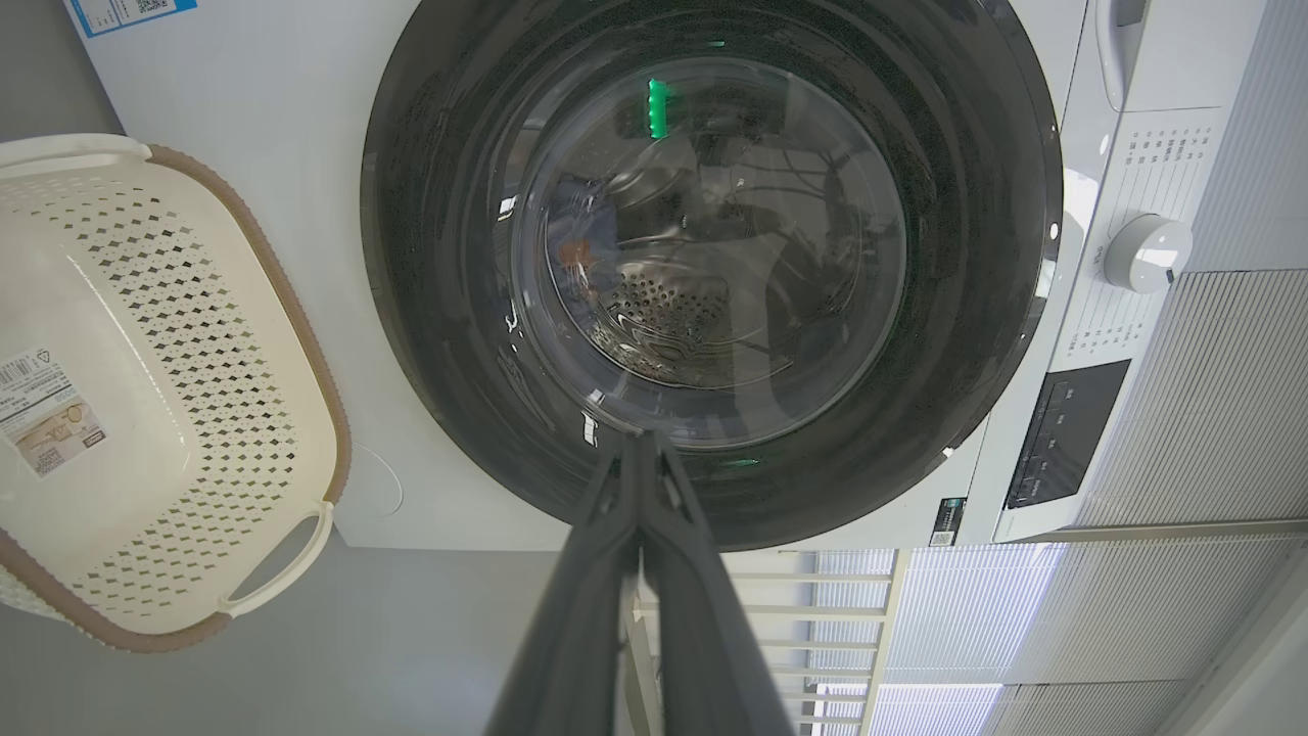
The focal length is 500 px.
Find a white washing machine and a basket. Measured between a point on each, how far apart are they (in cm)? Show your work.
White washing machine: pixel (610, 156), depth ≈ 34.8 cm
Basket: pixel (175, 448), depth ≈ 40.8 cm
Difference across the image ≈ 42.8 cm
Depth difference = 40.8 − 34.8 = 6.0 cm
Straight-line distance = √(difference across the image² + depth difference²) = √(42.8² + 6.0²) = 43.2 cm
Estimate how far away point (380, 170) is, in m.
0.315
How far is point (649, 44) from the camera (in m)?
0.296
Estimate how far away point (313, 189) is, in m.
0.360
